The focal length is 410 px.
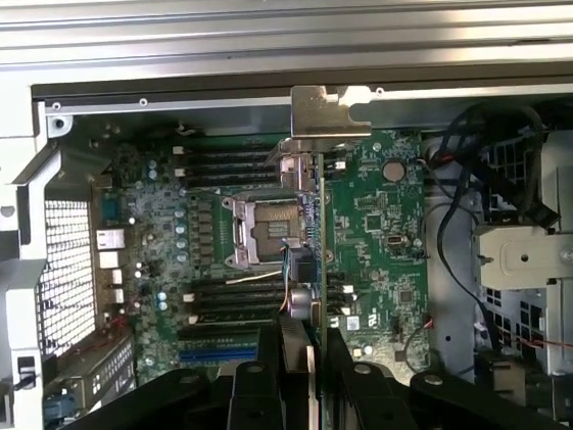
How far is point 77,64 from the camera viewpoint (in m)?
0.390

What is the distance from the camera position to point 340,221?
38.8 cm

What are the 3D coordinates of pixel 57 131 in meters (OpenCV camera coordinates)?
(-0.133, -0.049, 0.229)

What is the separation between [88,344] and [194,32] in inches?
11.93

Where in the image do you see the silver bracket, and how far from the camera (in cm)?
[327, 120], 14.8 cm

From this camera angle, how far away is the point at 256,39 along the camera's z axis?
15.60 inches

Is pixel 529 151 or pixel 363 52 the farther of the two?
pixel 363 52

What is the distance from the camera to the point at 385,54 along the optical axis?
404 millimetres

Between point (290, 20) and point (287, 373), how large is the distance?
359 millimetres

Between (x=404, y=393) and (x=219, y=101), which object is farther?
(x=219, y=101)

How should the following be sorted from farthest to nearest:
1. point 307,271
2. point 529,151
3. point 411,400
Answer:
1. point 529,151
2. point 307,271
3. point 411,400

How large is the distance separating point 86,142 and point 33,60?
0.610 feet

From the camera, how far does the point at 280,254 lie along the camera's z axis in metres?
0.382

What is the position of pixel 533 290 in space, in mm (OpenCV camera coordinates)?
(202, 62, 334)

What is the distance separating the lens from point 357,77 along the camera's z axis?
237mm

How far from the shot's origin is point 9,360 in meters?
0.388

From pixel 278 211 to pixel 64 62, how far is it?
25.9 centimetres

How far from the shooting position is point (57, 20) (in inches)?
15.25
